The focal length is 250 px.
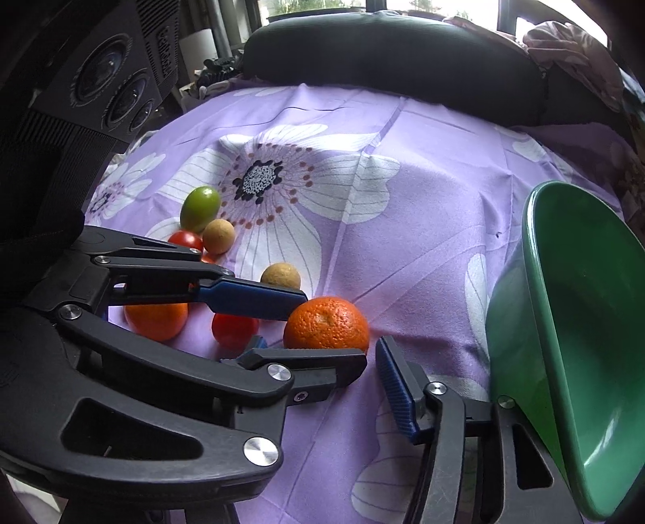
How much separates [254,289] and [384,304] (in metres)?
0.068

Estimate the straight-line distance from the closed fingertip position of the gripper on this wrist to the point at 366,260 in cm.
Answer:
5.8

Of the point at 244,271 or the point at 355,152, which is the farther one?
the point at 355,152

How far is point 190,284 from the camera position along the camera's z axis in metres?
0.106

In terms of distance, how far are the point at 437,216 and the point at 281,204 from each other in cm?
11.9

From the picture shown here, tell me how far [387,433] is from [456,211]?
0.141m

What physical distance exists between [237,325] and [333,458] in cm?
8.4

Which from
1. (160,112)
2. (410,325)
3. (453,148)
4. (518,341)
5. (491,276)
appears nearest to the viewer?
(518,341)

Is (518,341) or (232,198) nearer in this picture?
(518,341)

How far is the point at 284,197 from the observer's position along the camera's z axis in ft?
0.641

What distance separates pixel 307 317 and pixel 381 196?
0.359 ft

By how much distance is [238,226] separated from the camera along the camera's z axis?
19.6cm

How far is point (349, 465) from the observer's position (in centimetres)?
8.7

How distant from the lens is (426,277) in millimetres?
124

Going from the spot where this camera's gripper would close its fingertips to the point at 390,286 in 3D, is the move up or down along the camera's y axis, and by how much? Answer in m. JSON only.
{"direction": "up", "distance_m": 0.031}

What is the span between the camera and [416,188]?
0.168m

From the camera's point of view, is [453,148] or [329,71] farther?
[329,71]

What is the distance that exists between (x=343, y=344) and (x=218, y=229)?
128mm

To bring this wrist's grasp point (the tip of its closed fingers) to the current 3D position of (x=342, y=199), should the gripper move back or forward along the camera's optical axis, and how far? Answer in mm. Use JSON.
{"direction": "forward", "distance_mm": 47}

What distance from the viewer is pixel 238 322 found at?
0.422 ft

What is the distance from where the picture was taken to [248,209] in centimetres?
20.0

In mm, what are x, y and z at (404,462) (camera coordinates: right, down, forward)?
(34, 75, 76)

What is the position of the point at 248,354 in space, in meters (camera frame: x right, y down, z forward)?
(-0.022, 0.023, 0.069)

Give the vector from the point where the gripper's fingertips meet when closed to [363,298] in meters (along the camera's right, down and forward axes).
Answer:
(0.023, -0.024, 0.010)

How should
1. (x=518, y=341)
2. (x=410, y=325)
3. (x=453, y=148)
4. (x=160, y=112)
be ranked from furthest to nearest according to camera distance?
1. (x=160, y=112)
2. (x=453, y=148)
3. (x=410, y=325)
4. (x=518, y=341)

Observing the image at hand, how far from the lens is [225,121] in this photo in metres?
0.337

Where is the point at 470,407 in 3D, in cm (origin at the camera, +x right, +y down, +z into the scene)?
(5.2, 4.6, 6.7)
